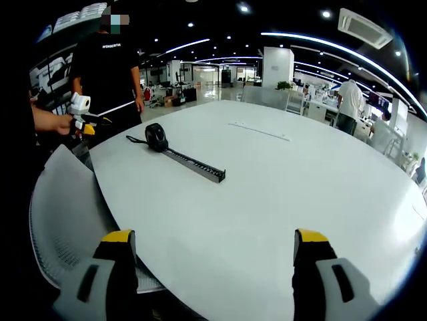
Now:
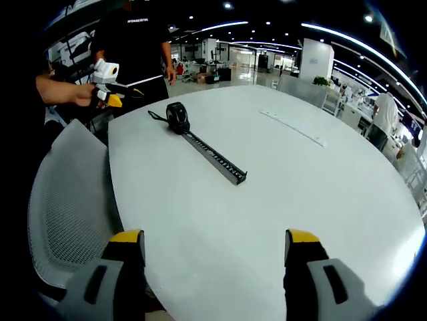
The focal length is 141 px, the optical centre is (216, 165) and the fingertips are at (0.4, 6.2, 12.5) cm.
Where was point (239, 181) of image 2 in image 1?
[220, 179]
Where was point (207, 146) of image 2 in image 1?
[186, 157]
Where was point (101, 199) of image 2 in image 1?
[96, 213]
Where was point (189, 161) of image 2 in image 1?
[172, 172]
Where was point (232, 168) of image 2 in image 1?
[212, 170]
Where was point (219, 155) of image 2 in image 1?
[198, 162]
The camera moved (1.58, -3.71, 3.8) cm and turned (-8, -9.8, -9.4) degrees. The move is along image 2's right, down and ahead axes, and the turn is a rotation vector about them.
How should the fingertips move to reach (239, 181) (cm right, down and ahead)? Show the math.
In image 1: (220, 179)
Lens distortion: small
Corrected for the turn = (220, 179) rotated by (8, 9.8, 9.4) degrees = (244, 162)
Parallax in y = 162 − 181 = -19 px
Pixels from centre = 162 − 165 = -3 px
Depth = (focal length × move down − pixels from centre × move ahead) ÷ parallax = (141 × (-3.71) − (-3) × 3.8) ÷ (-19) = (-523.11 − (-11.4)) ÷ (-19) = -511.71 ÷ (-19) = 26.9 cm
Right of the camera ≈ 4.5 cm
Down from the camera ≈ 3.2 cm
Offset = (right, down, depth) − fingertips = (4.5, 3.2, 26.9) − (0.4, 6.2, 12.5) = (4.1, -3.0, 14.4) cm
Between the fingers? no
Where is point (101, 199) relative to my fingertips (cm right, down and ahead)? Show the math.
In image 1: (96, 213)
Lens distortion: too large to triangulate
Estimated depth ≈ 21.7 cm
Right of the camera ≈ -24.3 cm
Down from the camera ≈ 7.2 cm
Offset = (right, down, depth) − fingertips = (-24.3, 7.2, 21.7) − (0.4, 6.2, 12.5) = (-24.7, 1.0, 9.2) cm
Between the fingers? no
